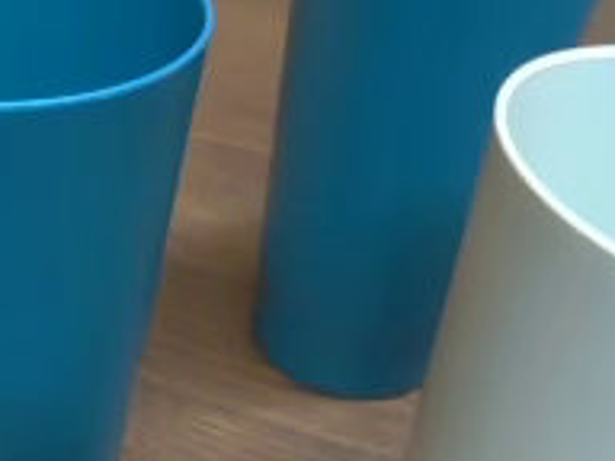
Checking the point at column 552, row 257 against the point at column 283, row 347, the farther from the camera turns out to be the point at column 283, row 347.
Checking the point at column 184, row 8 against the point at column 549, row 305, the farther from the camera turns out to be the point at column 184, row 8.
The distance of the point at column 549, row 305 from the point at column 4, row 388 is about 96 mm.
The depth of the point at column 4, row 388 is 186 mm.
